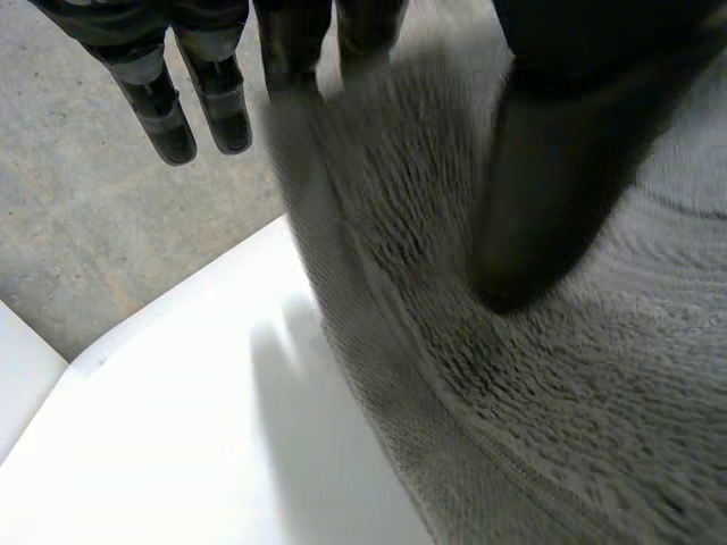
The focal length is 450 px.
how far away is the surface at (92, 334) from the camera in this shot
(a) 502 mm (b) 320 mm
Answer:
(a) 502 mm
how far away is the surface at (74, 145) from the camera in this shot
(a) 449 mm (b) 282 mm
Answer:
(a) 449 mm
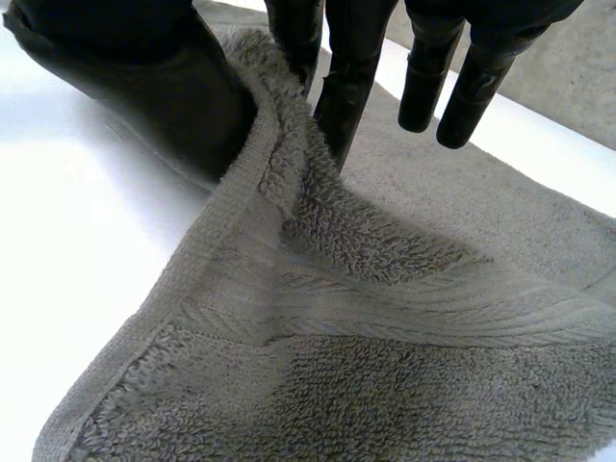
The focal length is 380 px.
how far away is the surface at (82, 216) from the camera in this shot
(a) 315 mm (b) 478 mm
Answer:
(a) 315 mm
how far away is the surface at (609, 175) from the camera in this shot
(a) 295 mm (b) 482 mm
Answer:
(b) 482 mm
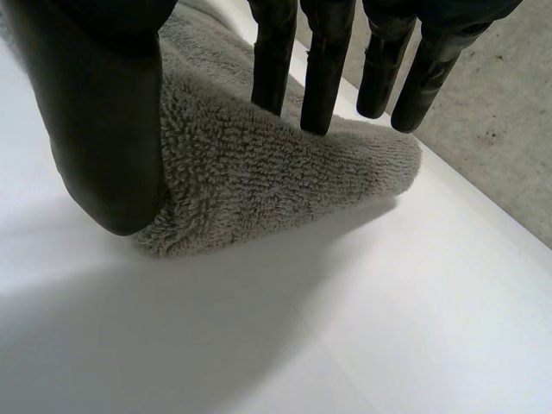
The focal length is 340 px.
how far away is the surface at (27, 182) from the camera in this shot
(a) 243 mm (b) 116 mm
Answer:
(a) 243 mm
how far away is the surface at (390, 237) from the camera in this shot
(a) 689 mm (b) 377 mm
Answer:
(b) 377 mm
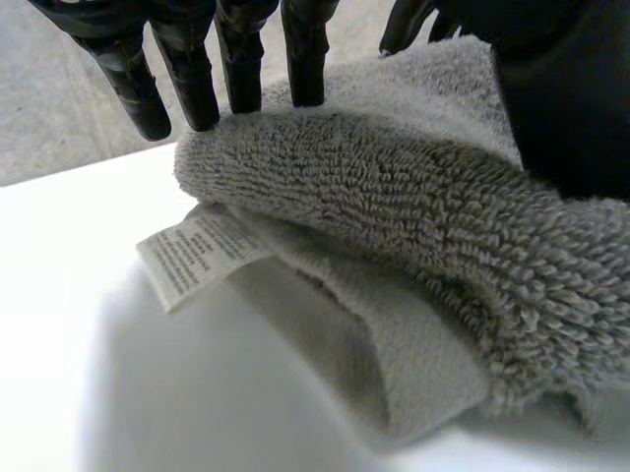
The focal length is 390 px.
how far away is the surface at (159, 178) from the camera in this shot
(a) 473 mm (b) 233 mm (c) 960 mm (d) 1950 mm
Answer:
(a) 473 mm
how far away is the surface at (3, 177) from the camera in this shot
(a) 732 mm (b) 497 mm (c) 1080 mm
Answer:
(b) 497 mm
